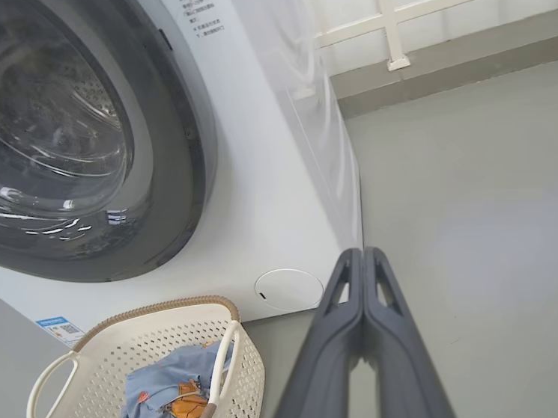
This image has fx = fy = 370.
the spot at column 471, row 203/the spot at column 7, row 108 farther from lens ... the spot at column 471, row 203
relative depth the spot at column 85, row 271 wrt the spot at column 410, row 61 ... -53 centimetres
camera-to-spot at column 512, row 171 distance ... 64 centimetres
